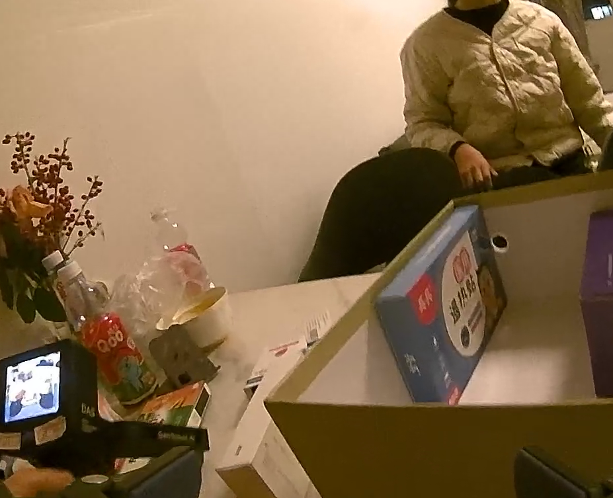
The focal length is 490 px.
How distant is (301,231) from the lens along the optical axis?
4.154ft

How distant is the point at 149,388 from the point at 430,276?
43.2cm

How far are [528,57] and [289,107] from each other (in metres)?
0.627

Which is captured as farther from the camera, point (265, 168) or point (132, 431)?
point (265, 168)

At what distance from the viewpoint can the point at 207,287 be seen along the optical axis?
0.793 meters

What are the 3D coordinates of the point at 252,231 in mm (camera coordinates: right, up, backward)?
(-126, 42, -1153)

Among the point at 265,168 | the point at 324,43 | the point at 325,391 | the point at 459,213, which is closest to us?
the point at 325,391

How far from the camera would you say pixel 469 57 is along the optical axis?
108.8 cm

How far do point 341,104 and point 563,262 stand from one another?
1.153 meters

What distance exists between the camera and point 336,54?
1477mm

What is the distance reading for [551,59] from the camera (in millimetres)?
1064

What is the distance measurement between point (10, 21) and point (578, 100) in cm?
130.7

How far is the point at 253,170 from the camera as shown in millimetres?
1179

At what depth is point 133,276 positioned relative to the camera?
0.717 m

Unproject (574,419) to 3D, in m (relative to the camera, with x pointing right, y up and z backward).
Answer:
(0.093, -0.057, -0.146)

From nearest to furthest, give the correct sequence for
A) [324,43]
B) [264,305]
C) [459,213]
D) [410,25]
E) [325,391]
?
1. [325,391]
2. [459,213]
3. [264,305]
4. [324,43]
5. [410,25]

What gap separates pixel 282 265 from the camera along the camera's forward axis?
120.4 centimetres

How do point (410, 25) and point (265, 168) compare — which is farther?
point (410, 25)

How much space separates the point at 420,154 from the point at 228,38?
564 millimetres

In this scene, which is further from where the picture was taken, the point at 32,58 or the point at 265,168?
the point at 265,168

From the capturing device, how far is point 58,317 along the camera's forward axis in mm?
667

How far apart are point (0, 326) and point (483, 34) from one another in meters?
1.200

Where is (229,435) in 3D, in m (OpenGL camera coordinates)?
(-0.078, -0.178, -0.452)
